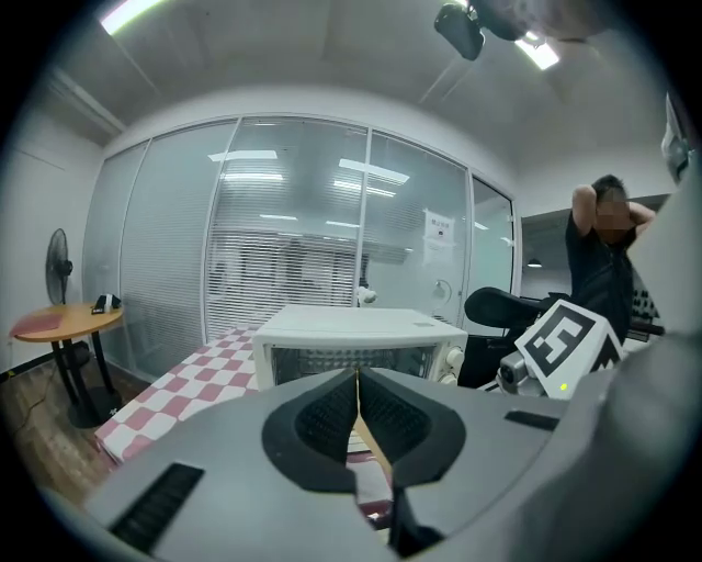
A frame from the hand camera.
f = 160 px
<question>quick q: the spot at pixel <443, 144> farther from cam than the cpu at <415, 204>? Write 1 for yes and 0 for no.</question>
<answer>not in view</answer>
<question>The spot at pixel <276, 287> is how far from the spot at pixel <446, 272> in centimetres?</question>
<answer>133.6 centimeters</answer>
<question>Where in the image do you see a microwave, and how far from the camera (in centimetres)?</question>
<answer><351, 328>, 30.9 centimeters</answer>
